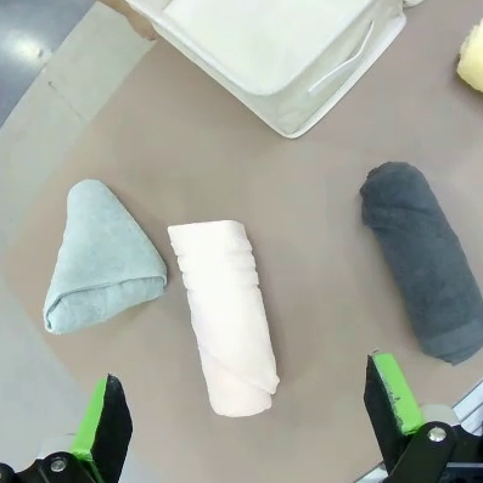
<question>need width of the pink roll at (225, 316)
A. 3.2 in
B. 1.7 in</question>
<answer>A</answer>
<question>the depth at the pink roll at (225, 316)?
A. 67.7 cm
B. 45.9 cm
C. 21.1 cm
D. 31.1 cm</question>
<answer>B</answer>
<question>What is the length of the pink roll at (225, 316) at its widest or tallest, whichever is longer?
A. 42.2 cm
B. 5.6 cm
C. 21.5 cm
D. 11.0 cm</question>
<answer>C</answer>
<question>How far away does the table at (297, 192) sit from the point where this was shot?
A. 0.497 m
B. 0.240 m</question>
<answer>A</answer>
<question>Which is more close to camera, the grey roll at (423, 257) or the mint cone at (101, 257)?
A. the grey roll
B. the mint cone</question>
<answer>A</answer>
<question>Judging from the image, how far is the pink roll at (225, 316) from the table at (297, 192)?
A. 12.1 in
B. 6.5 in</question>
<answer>B</answer>
